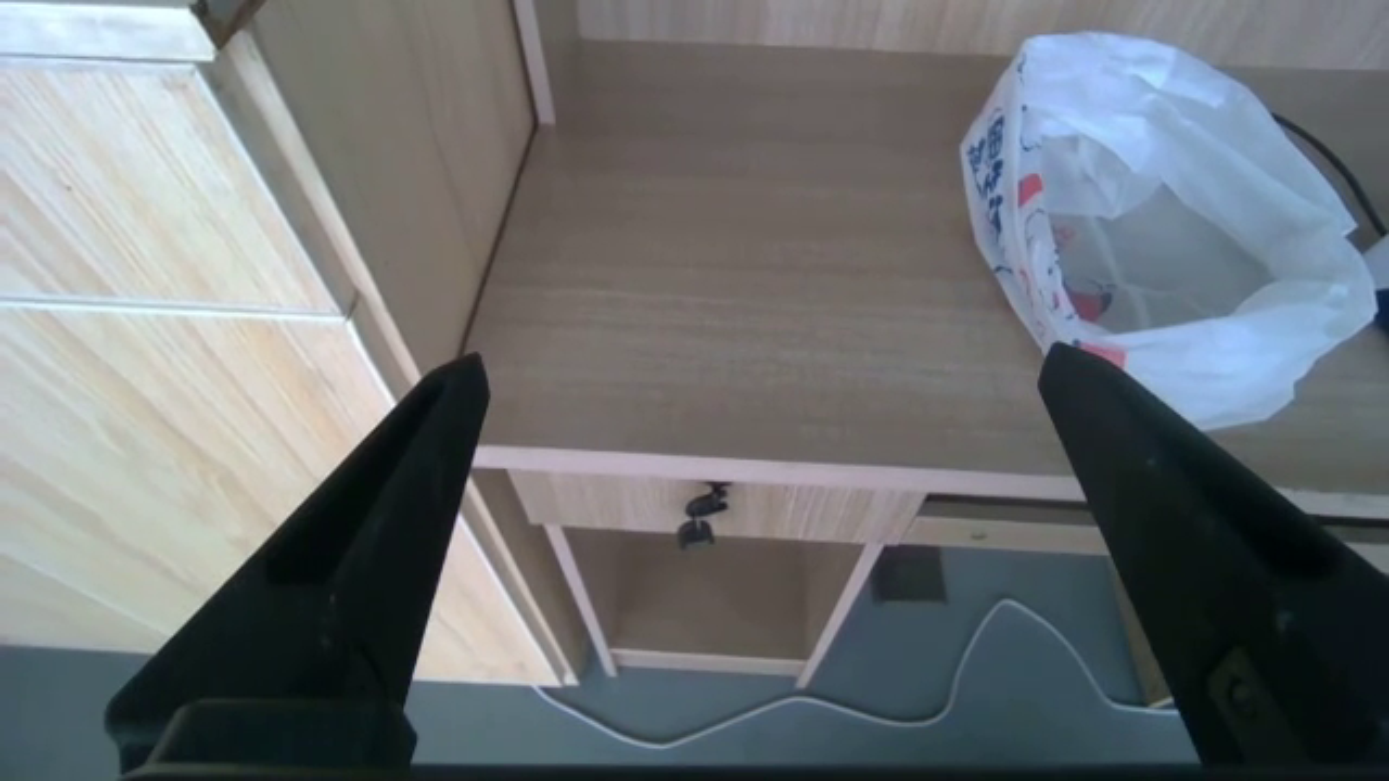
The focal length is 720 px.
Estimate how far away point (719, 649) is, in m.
0.95
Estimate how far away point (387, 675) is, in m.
0.09
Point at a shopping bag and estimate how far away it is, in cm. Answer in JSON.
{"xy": [1173, 218], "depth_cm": 56.5}
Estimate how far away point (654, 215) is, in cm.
56.9
